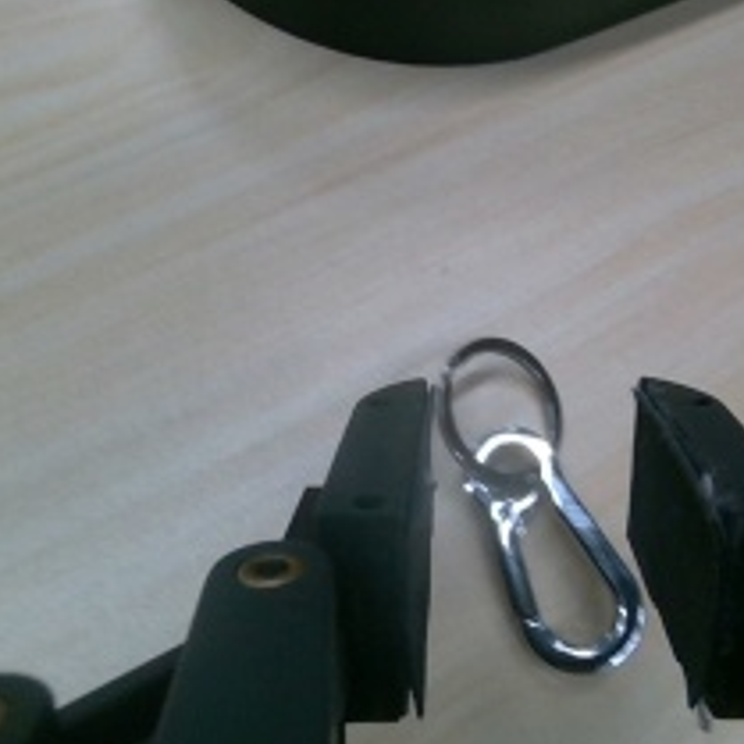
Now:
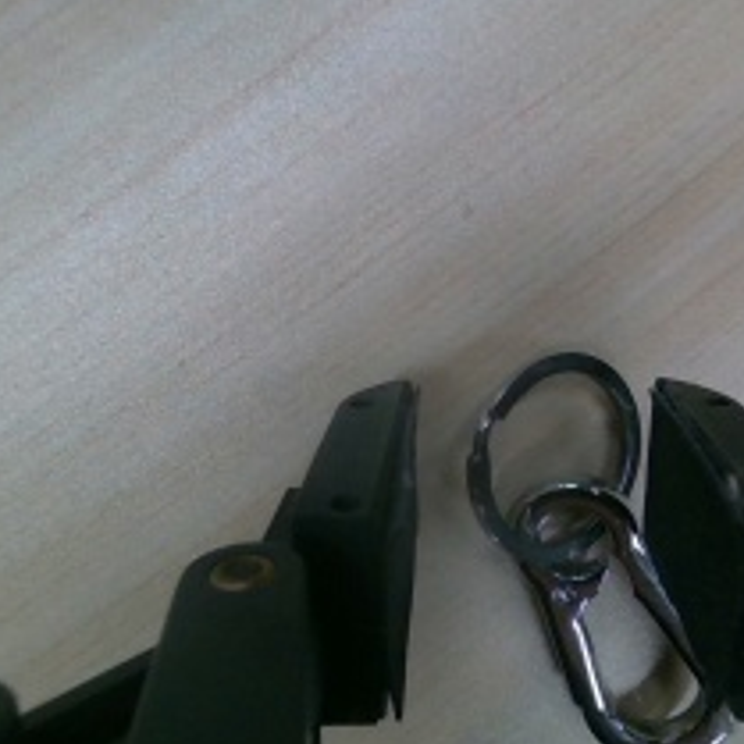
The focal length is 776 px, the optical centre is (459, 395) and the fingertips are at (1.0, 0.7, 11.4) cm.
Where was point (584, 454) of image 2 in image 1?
[512, 406]
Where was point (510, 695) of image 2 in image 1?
[460, 618]
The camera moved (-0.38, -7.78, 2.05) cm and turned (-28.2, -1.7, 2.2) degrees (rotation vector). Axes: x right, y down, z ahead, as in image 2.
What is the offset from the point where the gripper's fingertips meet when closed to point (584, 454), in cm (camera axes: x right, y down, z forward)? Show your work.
Match in image 1: (512, 406)
Lens distortion: small
With the camera's turn undone = (512, 406) rotated by (28.2, 1.7, -2.2) degrees = (536, -11)
Parallax in y = -11 - 454 = -465 px
Pixels from centre = -11 - 395 = -406 px
Depth = (focal length * move down - pixels from centre * move ahead) / parallax = (776 * (-7.78) - (-406) * 2.05) / (-465) = (-6037.28 - (-832.3)) / (-465) = -5204.98 / (-465) = 11.2 cm
Right of the camera = (x - centre x) * depth / focal length = (584 - 459) * 11.2 / 776 = 1.8 cm
Down from the camera = (y - centre y) * depth / focal length = (454 - 395) * 11.2 / 776 = 0.9 cm
From the fingertips = (right, down, depth) - fingertips = (1.8, 0.9, 11.2) - (1.0, 0.7, 11.4) = (0.8, 0.2, -0.2) cm
Between the fingers? yes
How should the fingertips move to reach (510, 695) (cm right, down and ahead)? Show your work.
Match in image 1: (460, 618)
Lens distortion: small
With the camera's turn undone = (460, 618) rotated by (28.2, 1.7, -2.2) degrees = (484, 227)
Parallax in y = 227 - 695 = -468 px
Pixels from centre = 227 - 395 = -168 px
Depth = (focal length * move down - pixels from centre * move ahead) / parallax = (776 * (-7.78) - (-168) * 2.05) / (-468) = (-6037.28 - (-344.4)) / (-468) = -5692.88 / (-468) = 12.2 cm
Right of the camera = (x - centre x) * depth / focal length = (510 - 459) * 12.2 / 776 = 0.8 cm
Down from the camera = (y - centre y) * depth / focal length = (695 - 395) * 12.2 / 776 = 4.7 cm
From the fingertips = (right, down, depth) - fingertips = (0.8, 4.7, 12.2) - (1.0, 0.7, 11.4) = (-0.2, 4.0, 0.8) cm
Between the fingers? no
